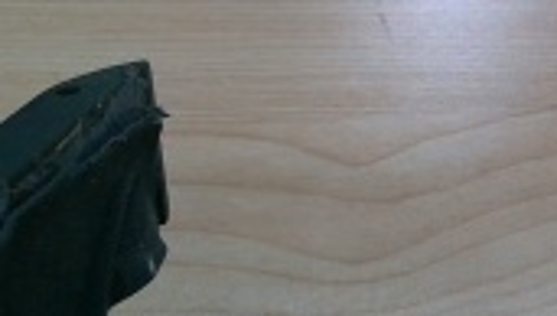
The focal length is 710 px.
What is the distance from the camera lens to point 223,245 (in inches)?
5.83

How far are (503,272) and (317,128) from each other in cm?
5.4

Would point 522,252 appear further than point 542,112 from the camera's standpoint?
No

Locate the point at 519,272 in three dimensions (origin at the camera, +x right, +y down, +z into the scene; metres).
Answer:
(0.049, 0.024, 0.140)

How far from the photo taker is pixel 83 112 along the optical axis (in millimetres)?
83

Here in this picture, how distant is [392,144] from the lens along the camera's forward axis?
0.164 metres

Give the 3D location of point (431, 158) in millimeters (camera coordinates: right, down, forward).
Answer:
(35, 0, 161)

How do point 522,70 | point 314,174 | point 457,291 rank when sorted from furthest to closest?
point 522,70 → point 314,174 → point 457,291

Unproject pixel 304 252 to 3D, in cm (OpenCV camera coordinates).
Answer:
(0.6, 1.9, 14.6)

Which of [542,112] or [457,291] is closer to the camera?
[457,291]

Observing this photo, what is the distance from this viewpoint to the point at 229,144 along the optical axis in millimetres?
166

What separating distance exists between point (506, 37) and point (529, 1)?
21mm

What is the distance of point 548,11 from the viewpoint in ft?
0.645

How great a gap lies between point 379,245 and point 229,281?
3.0 centimetres

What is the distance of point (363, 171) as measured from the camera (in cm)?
15.9

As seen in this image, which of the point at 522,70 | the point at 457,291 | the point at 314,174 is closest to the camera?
the point at 457,291

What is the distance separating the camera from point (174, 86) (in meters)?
0.178

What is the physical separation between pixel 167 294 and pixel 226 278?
0.035 feet

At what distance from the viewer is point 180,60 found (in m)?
0.185

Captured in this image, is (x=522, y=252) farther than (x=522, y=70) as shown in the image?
No

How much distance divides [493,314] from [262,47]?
0.091m

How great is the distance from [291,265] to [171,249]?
0.024m

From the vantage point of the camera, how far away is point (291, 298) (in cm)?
14.0
